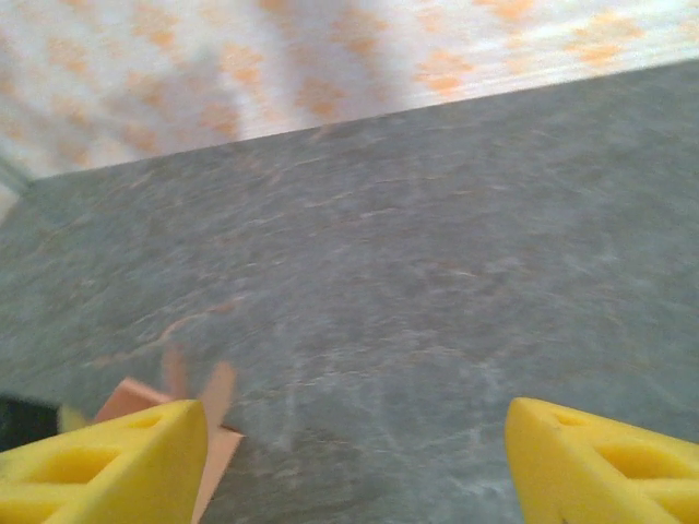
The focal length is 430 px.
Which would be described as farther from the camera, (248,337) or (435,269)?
(248,337)

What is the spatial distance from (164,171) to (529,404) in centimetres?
60.7

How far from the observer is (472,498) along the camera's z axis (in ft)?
0.811

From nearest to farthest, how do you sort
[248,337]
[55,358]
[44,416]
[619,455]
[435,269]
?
1. [619,455]
2. [44,416]
3. [435,269]
4. [248,337]
5. [55,358]

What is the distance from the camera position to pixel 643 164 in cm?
33.5

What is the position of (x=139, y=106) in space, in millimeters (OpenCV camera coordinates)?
(-279, -198, 551)

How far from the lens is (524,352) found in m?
0.285

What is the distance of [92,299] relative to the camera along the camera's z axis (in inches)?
18.93

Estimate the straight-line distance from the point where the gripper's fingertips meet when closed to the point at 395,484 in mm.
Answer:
204

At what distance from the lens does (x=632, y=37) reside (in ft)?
1.234

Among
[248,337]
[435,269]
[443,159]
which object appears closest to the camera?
[435,269]

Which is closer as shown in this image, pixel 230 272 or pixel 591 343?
pixel 591 343

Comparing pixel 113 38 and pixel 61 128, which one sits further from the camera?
pixel 61 128

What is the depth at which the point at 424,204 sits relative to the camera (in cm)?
39.0

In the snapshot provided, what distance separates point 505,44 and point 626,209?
196mm

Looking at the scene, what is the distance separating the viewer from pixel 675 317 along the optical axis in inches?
10.43

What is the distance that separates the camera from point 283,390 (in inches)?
13.03

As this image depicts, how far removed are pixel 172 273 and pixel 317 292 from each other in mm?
185

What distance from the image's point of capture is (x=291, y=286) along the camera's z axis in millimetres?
390

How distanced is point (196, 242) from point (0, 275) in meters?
0.333

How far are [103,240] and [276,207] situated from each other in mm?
256

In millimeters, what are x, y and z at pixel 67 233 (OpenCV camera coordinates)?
(-399, -35, 589)

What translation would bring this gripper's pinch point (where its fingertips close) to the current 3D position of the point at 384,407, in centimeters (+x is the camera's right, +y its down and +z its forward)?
(2.1, 6.8, 20.2)

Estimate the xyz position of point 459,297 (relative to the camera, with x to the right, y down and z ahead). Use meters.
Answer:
(0.080, 0.030, 0.325)

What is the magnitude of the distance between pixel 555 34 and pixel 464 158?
0.137 m

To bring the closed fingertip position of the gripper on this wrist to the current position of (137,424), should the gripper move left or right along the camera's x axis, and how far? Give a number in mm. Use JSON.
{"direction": "left", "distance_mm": 40}

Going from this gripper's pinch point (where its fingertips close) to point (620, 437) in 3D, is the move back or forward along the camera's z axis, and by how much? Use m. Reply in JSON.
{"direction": "back", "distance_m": 0.022}
